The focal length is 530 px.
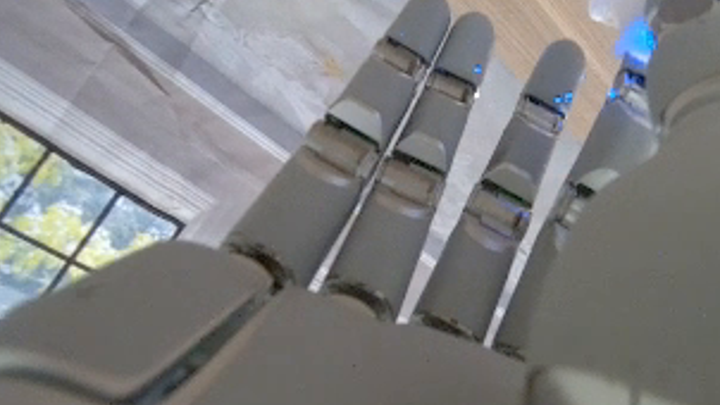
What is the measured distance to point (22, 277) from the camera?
49.1 centimetres

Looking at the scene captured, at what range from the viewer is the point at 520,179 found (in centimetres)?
12.4

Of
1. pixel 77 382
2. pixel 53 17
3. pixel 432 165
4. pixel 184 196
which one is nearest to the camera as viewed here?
pixel 77 382

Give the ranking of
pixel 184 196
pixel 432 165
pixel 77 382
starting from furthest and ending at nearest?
1. pixel 184 196
2. pixel 432 165
3. pixel 77 382

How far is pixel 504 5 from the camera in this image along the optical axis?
41.6cm

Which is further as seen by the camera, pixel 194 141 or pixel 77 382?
pixel 194 141

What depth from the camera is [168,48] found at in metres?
0.470

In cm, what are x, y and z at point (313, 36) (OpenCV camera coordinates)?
(-3.6, -13.8, 49.5)

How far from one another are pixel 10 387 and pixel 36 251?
478 millimetres

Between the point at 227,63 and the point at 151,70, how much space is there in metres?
0.057

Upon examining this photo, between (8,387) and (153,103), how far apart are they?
44.4 centimetres

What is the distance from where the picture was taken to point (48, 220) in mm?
482

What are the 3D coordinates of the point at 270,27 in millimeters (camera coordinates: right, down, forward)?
(-71, -140, 485)

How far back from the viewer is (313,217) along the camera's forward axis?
0.102m

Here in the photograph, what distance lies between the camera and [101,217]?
1.603ft

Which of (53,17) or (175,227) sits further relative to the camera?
(175,227)

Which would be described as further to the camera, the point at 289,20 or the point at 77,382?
the point at 289,20

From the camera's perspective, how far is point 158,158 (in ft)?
1.598

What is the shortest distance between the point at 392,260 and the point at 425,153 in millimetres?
26

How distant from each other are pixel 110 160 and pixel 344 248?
422mm

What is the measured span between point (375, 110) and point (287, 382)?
7.0 cm

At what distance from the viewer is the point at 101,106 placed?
469 mm

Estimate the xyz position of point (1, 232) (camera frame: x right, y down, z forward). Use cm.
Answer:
(-26.9, 2.1, 47.8)
